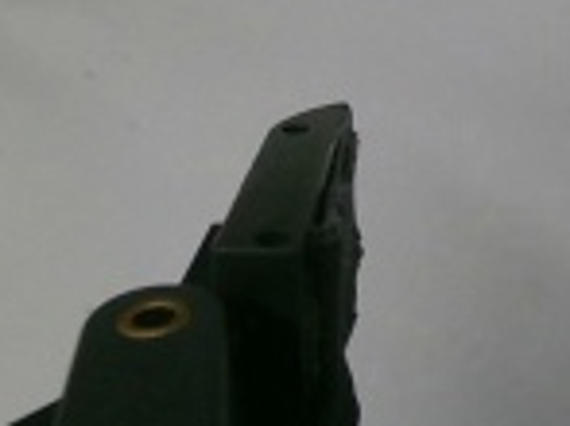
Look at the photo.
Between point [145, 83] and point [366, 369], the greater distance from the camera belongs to point [145, 83].
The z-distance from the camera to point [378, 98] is 180 mm.
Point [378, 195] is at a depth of 168 mm.
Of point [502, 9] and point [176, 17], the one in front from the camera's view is point [502, 9].
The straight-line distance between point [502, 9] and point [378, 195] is 52 mm.
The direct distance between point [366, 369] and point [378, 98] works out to 59 mm.
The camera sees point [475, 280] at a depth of 153 mm.
